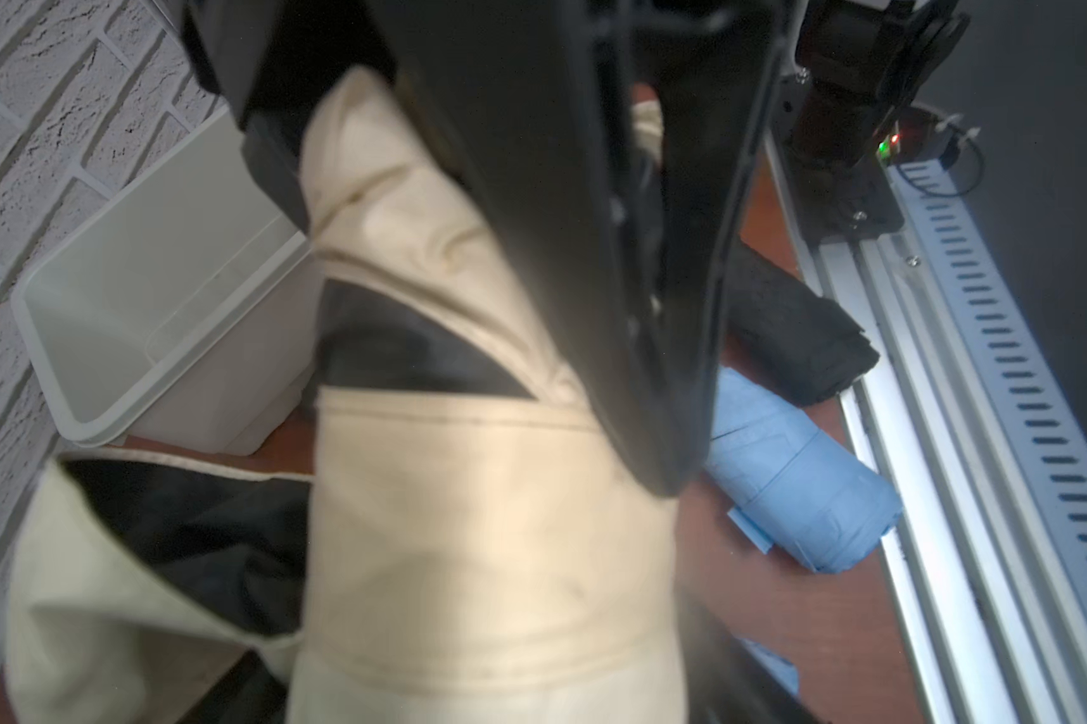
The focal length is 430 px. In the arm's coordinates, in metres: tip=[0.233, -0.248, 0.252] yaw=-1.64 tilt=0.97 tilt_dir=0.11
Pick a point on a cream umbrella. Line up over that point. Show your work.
Cream umbrella: at (479, 555)
Where the gripper would land: (583, 595)
Offset right in the image: about 0.011 m (measured in the arm's xy plane; from this camera angle, the point appears left of the landing spot)
Offset up in the image: about 0.005 m
Image right, in the arm's axes = (cos(yaw), sin(yaw)) = (cos(-1.64), sin(-1.64)) = (-0.069, -0.998)
Image up, in the arm's axes = (-sin(yaw), cos(yaw)) = (0.998, -0.069)
Move = offset right * image right + offset up * image up = 0.011 * (-0.069, -0.998) + 0.005 * (0.998, -0.069) = (0.004, -0.011) m
Goal = tip + move = (0.233, -0.248) + (0.004, -0.011) = (0.237, -0.259) m
Length of the move = sqrt(0.004^2 + (-0.011)^2) = 0.012 m
Lined up before the move (within 0.02 m)? 0.012 < 0.02, so yes
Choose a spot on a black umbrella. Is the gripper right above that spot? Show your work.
Black umbrella: at (800, 333)
Where the gripper would land: (583, 595)
Offset right in the image: about 0.169 m
Offset up in the image: about 0.153 m
Image right, in the arm's axes = (cos(yaw), sin(yaw)) = (cos(-1.64), sin(-1.64)) = (-0.069, -0.998)
Image up, in the arm's axes = (-sin(yaw), cos(yaw)) = (0.998, -0.069)
Move = offset right * image right + offset up * image up = 0.169 * (-0.069, -0.998) + 0.153 * (0.998, -0.069) = (0.141, -0.179) m
Goal = tip + move = (0.233, -0.248) + (0.141, -0.179) = (0.374, -0.427) m
Length of the move = sqrt(0.141^2 + (-0.179)^2) = 0.228 m
Lined up (within 0.02 m)? 0.228 >= 0.02, so no
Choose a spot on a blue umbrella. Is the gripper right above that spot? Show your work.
Blue umbrella: at (800, 478)
Where the gripper would land: (583, 595)
Offset right in the image: about 0.142 m
Offset up in the image: about 0.060 m
Image right, in the arm's axes = (cos(yaw), sin(yaw)) = (cos(-1.64), sin(-1.64)) = (-0.069, -0.998)
Image up, in the arm's axes = (-sin(yaw), cos(yaw)) = (0.998, -0.069)
Move = offset right * image right + offset up * image up = 0.142 * (-0.069, -0.998) + 0.060 * (0.998, -0.069) = (0.050, -0.146) m
Goal = tip + move = (0.233, -0.248) + (0.050, -0.146) = (0.283, -0.394) m
Length of the move = sqrt(0.050^2 + (-0.146)^2) = 0.154 m
Lined up (within 0.02 m)? 0.154 >= 0.02, so no
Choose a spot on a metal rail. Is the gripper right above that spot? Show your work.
Metal rail: at (951, 425)
Where the gripper would land: (583, 595)
Offset right in the image: about 0.257 m
Offset up in the image: about 0.096 m
Image right, in the arm's axes = (cos(yaw), sin(yaw)) = (cos(-1.64), sin(-1.64)) = (-0.069, -0.998)
Image up, in the arm's axes = (-sin(yaw), cos(yaw)) = (0.998, -0.069)
Move = offset right * image right + offset up * image up = 0.257 * (-0.069, -0.998) + 0.096 * (0.998, -0.069) = (0.078, -0.263) m
Goal = tip + move = (0.233, -0.248) + (0.078, -0.263) = (0.311, -0.511) m
Length of the move = sqrt(0.078^2 + (-0.263)^2) = 0.274 m
Lined up (within 0.02 m)? 0.274 >= 0.02, so no
